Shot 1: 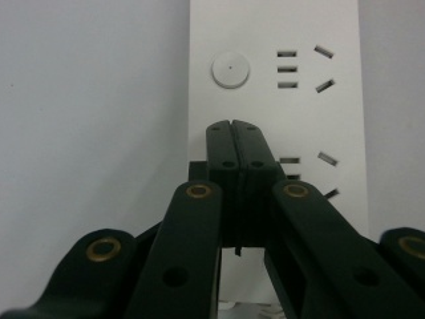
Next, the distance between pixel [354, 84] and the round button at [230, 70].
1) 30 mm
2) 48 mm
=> 2)
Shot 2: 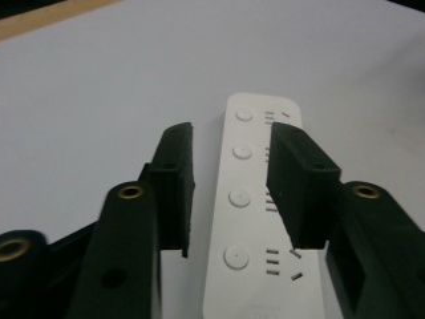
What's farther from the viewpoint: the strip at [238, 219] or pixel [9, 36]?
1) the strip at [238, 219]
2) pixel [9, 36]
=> 2)
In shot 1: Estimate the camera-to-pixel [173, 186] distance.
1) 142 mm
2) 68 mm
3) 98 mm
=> 1)
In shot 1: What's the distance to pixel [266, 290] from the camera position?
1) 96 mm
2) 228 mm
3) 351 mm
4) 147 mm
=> 1)
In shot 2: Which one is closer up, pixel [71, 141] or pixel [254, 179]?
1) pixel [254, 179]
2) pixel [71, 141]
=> 1)
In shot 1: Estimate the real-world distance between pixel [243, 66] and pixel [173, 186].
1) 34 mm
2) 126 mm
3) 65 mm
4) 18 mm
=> 3)
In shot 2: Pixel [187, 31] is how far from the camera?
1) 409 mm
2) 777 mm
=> 1)
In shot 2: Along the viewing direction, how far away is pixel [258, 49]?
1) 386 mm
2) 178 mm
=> 1)
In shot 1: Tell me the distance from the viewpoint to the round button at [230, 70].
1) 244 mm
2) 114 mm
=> 2)
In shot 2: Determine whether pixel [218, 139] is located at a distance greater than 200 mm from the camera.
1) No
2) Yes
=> 2)
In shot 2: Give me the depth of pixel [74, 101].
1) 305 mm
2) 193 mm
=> 1)
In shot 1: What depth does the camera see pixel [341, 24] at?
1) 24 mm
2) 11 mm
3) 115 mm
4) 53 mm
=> 3)
